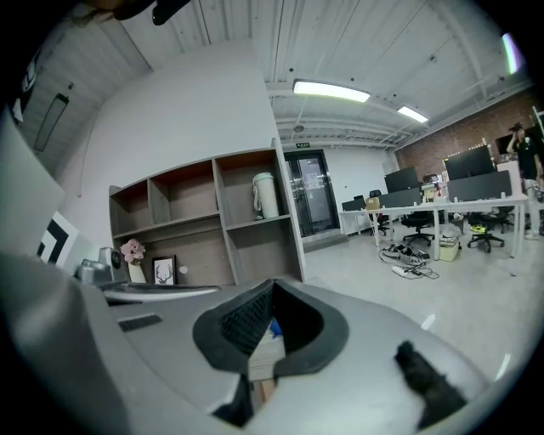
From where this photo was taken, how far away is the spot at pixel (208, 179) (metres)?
Around 0.556 m.

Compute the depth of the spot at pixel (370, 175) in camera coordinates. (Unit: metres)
Estimated at 3.359 m.

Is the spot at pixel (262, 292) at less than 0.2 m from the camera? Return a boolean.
true

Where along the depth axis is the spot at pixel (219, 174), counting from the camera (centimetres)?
Its depth is about 49.6 cm.

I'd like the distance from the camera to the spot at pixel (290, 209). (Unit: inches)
Around 18.5 in.

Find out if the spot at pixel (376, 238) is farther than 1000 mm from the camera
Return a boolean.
true

